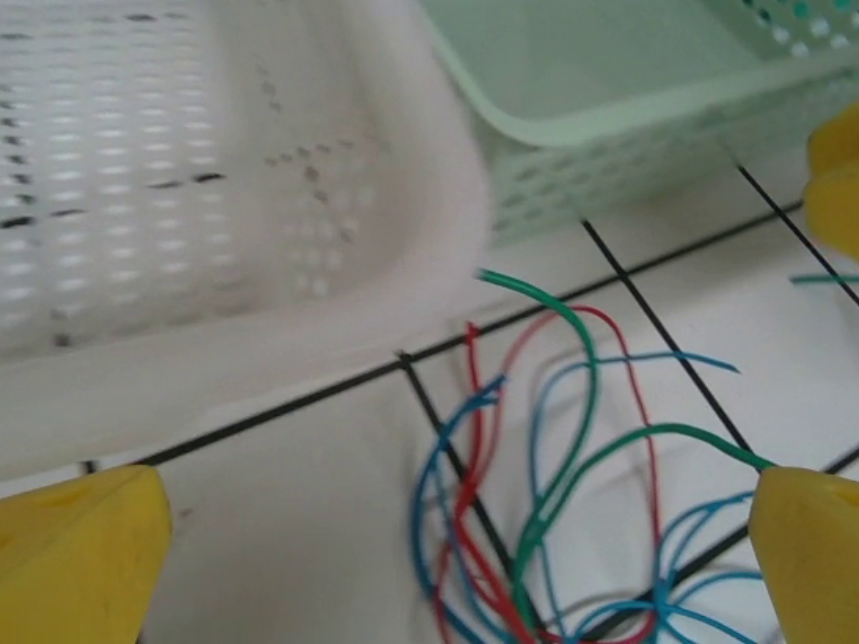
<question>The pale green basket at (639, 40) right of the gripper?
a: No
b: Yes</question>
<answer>b: Yes</answer>
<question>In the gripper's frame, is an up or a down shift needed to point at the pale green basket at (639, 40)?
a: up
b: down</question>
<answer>a: up</answer>
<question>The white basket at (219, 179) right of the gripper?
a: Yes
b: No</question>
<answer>b: No</answer>
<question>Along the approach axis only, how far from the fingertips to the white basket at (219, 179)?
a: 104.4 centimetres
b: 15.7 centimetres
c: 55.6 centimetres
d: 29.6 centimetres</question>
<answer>b: 15.7 centimetres</answer>
